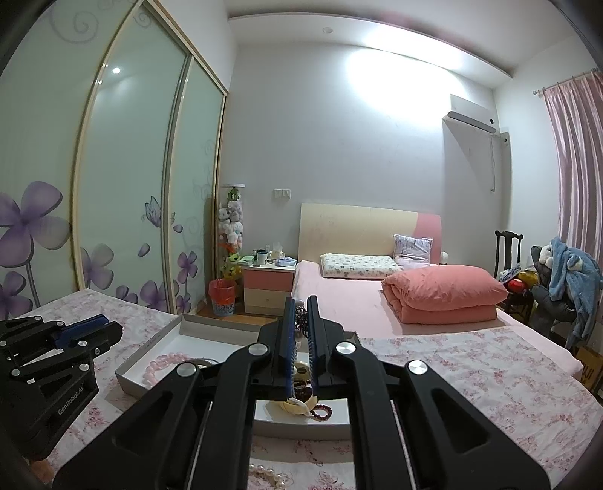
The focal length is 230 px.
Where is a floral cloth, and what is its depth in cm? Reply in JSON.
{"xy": [344, 266], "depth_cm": 181.9}
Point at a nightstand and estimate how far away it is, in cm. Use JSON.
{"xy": [268, 285], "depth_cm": 196.8}
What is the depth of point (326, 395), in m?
0.067
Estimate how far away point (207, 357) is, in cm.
31.7
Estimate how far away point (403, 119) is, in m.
2.053
